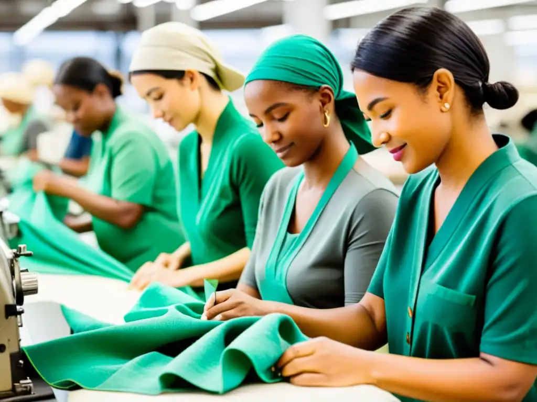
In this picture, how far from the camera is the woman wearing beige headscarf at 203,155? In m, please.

Roughly 2.54 m.

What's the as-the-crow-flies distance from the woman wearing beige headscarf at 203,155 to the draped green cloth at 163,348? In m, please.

I'd say 0.92 m.

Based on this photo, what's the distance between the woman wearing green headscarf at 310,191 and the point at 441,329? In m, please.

~0.50 m

